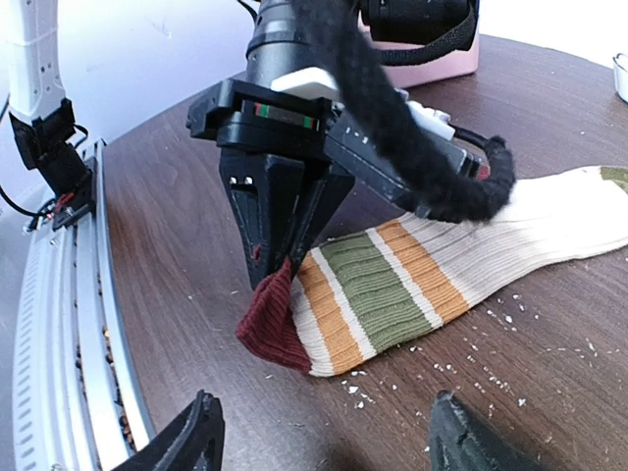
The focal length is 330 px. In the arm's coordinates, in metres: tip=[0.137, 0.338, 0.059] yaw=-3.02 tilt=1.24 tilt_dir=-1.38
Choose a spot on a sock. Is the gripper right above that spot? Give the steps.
Sock: pixel (378, 287)
Spot straight below the gripper: (352, 441)
Error right in the picture ≈ 0.021 m
Error up in the picture ≈ 0.081 m
Picture right, in the arm's axes = (cos(yaw), sin(yaw)) = (cos(-3.02), sin(-3.02)) = (-0.993, -0.121)
Picture up, in the arm's axes = (-sin(yaw), cos(yaw)) = (0.121, -0.993)
Move = error right × picture right + error up × picture up = 0.021 × (-0.993, -0.121) + 0.081 × (0.121, -0.993) = (-0.011, -0.083) m
Target = tip + move = (0.137, 0.338) + (-0.011, -0.083) = (0.126, 0.255) m
Distance to move = √((-0.011)² + (-0.083)²) = 0.084 m
Lined up (within 0.02 m)? 0.084 ≥ 0.02, so no
